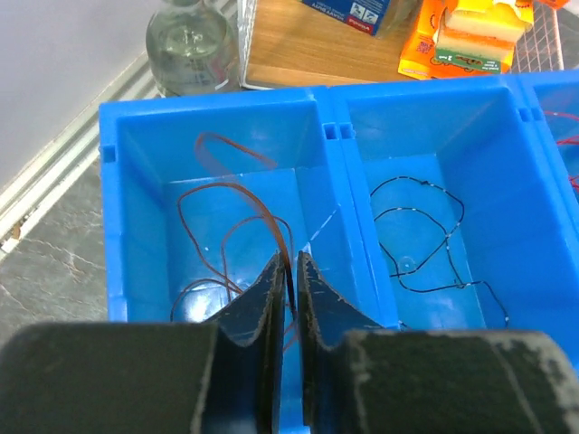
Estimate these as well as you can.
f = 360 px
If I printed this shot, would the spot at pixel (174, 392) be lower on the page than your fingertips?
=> yes
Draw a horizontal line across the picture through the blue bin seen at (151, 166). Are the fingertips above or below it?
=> below
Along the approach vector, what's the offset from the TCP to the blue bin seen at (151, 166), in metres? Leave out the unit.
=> 0.137
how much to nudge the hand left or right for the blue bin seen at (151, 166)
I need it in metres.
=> left 0.114
